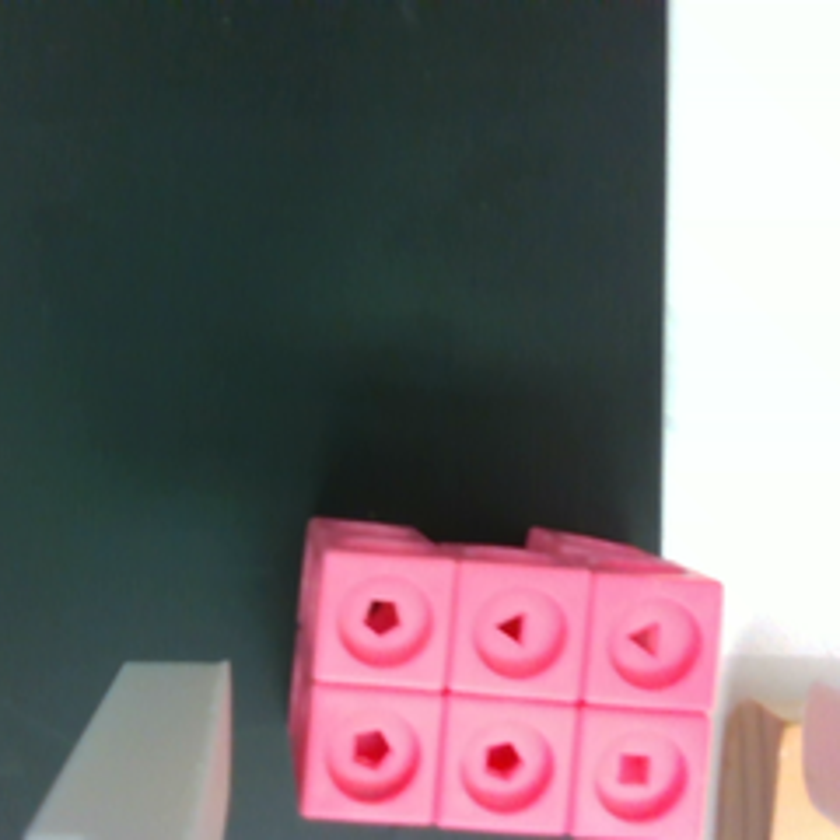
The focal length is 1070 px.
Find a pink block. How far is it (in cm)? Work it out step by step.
Pixel: (509, 775)
Edges: (441, 762), (570, 771)
Size in pixels = sqrt((570 - 441)^2 + (771 - 762)^2) = 129 px
Physical size: about 1.9 cm
Depth = focal length * physical size / size in pixels = 1070 * 1.9 / 129 = 15.8 cm
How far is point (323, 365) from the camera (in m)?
0.193
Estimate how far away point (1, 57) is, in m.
0.190
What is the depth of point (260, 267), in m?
0.192
